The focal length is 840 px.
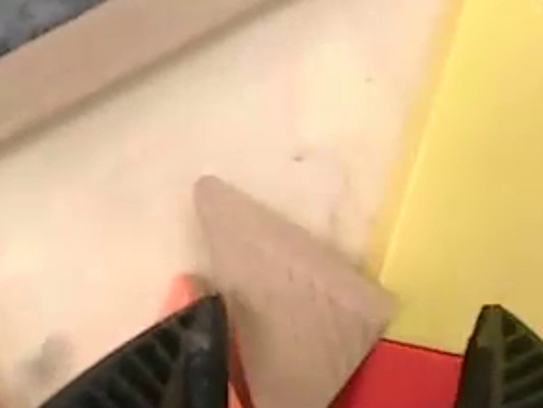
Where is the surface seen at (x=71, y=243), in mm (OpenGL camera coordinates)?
(-32, -6, -134)

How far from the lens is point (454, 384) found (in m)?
0.15

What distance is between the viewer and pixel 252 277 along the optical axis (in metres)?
0.14

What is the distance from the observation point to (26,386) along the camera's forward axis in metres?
0.14

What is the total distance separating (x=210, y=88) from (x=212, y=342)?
0.04 metres

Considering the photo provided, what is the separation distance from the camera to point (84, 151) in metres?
0.13

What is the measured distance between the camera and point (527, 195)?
150mm

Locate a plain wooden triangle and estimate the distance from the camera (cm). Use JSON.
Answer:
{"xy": [288, 297], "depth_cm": 13.9}

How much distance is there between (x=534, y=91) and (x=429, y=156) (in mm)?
22

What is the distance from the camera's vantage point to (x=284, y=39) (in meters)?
0.14

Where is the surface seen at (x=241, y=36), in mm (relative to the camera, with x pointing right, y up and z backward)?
(-5, 27, -135)

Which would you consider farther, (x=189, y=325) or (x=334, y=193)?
(x=334, y=193)

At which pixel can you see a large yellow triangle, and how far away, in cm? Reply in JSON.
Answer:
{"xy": [521, 212], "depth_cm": 15.0}

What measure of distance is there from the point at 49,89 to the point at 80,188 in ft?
0.05

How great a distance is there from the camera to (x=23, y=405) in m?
0.14

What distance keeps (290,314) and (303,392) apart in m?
0.01

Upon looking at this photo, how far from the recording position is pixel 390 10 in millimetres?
139

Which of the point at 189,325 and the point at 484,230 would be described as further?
the point at 484,230

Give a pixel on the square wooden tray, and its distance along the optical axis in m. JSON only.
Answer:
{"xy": [151, 28], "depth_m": 0.128}
